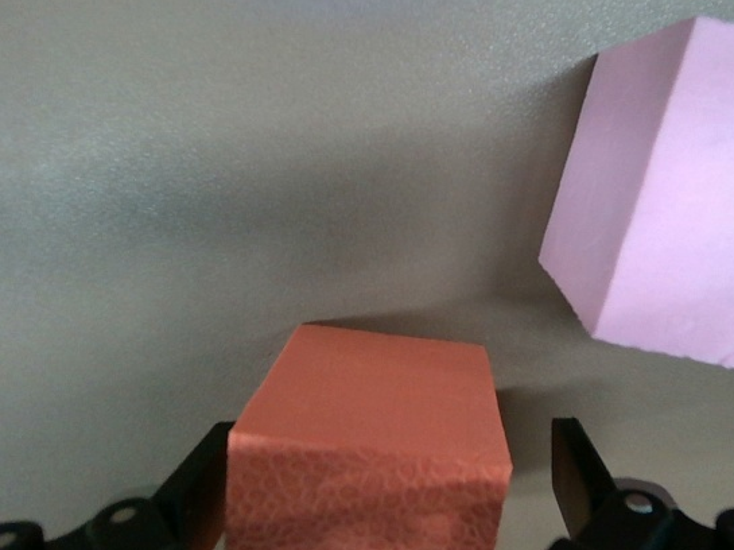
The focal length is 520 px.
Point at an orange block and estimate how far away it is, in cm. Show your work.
Location: (365, 415)
Opposite edges: (228, 441), (505, 441)
Span in the image = 505 - 228 = 277 px
Real span: about 5.9 cm
Distance = focal length * real span / span in the image = 520 * 5.9 / 277 = 11.1 cm
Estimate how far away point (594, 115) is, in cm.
13.5
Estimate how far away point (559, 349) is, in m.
0.168
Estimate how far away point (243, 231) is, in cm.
15.9
